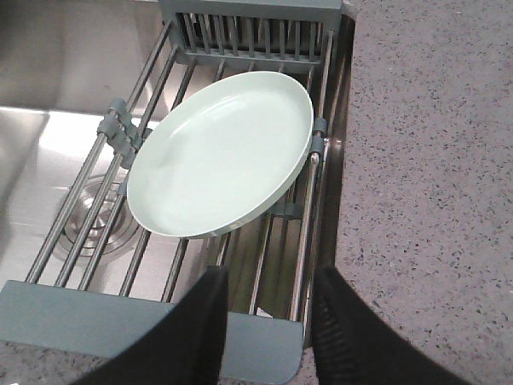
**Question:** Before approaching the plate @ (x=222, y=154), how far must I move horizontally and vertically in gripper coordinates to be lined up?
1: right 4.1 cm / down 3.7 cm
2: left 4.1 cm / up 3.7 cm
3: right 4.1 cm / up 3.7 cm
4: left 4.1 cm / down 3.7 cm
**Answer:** 4

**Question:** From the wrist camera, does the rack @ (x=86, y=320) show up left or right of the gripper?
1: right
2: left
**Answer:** 2

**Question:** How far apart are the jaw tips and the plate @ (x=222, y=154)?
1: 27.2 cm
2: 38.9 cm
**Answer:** 1

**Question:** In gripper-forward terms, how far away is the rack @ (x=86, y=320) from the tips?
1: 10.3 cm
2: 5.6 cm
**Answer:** 1

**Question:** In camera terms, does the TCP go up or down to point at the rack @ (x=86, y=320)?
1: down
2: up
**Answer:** 1

